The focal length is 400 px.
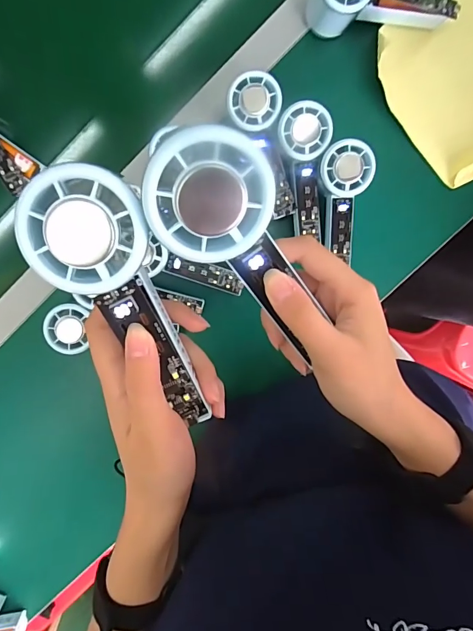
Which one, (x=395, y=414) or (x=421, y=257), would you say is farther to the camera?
(x=421, y=257)

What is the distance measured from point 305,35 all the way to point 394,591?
0.54 meters

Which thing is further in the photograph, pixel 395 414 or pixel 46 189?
pixel 395 414

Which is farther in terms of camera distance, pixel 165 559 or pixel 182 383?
pixel 165 559

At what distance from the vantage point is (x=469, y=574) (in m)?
0.22

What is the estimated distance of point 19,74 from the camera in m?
0.63

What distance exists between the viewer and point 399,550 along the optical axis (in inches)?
9.44

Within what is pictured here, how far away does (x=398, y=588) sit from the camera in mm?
214

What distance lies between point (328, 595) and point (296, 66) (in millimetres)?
523

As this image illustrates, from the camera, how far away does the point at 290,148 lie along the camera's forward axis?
0.43 meters

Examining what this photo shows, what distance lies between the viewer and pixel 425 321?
0.90m

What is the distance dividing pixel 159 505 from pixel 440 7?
0.55 metres

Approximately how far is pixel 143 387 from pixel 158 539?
10.4 cm

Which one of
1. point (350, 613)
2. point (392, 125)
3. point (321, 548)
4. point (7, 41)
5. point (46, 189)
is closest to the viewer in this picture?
point (46, 189)

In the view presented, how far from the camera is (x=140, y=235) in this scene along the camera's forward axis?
184mm

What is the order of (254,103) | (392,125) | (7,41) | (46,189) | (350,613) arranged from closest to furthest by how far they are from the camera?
(46,189)
(350,613)
(254,103)
(392,125)
(7,41)

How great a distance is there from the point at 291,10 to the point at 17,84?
0.45 meters

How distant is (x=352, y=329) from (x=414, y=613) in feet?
0.47

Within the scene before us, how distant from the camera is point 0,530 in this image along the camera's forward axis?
0.56m

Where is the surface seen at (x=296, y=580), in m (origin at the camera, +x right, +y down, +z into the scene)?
(0.034, 0.154, 0.230)

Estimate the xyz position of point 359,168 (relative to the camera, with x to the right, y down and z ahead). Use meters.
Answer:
(0.132, -0.158, 0.436)

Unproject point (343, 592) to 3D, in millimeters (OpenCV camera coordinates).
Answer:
(58, 152, 218)

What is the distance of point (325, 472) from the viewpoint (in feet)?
1.05
